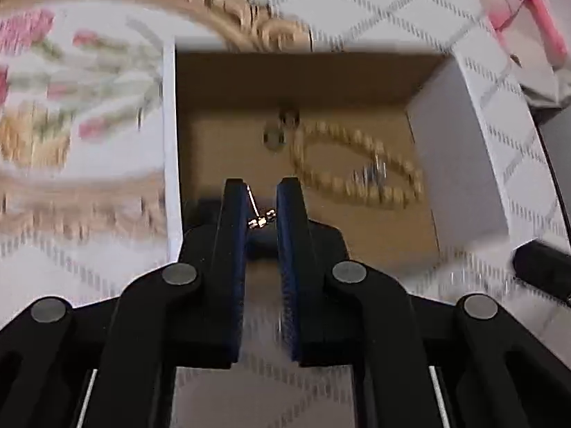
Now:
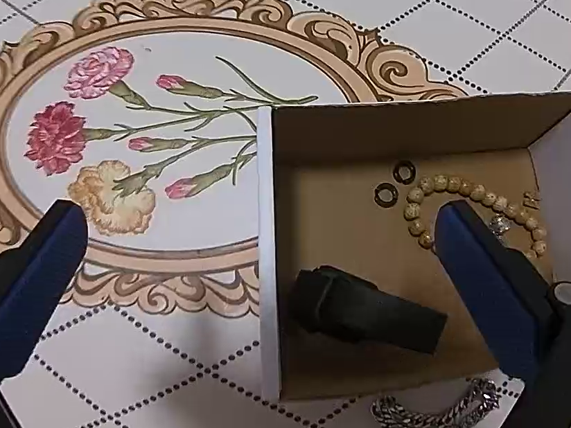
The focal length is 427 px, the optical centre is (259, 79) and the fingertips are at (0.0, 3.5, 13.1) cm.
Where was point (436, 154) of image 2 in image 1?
[319, 104]
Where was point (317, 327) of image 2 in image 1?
[215, 242]
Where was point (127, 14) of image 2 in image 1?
out of view
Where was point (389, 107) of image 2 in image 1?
[275, 56]
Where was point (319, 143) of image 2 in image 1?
[216, 86]
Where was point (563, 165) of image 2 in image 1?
[435, 119]
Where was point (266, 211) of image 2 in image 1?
[170, 138]
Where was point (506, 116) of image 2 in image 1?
[379, 71]
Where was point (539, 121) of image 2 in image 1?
[409, 77]
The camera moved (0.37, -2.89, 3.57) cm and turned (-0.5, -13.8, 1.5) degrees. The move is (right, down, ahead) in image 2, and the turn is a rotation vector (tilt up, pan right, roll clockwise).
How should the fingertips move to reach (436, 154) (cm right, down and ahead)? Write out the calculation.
In image 1: (319, 104)
Lens distortion: too large to triangulate
Depth by eye ≈ 22.7 cm
Right of the camera ≈ 10.2 cm
Down from the camera ≈ 4.3 cm
Offset = (right, down, depth) − fingertips = (10.2, 4.3, 22.7) − (0.0, 3.5, 13.1) = (10.2, 0.8, 9.6) cm
Would closing now pinch that exact spot? no
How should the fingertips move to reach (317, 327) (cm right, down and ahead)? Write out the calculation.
In image 1: (215, 242)
Lens distortion: too large to triangulate
Depth by eye ≈ 16.3 cm
Right of the camera ≈ 2.6 cm
Down from the camera ≈ 10.8 cm
Offset = (right, down, depth) − fingertips = (2.6, 10.8, 16.3) − (0.0, 3.5, 13.1) = (2.6, 7.3, 3.2) cm
Would closing now pinch that exact spot? no
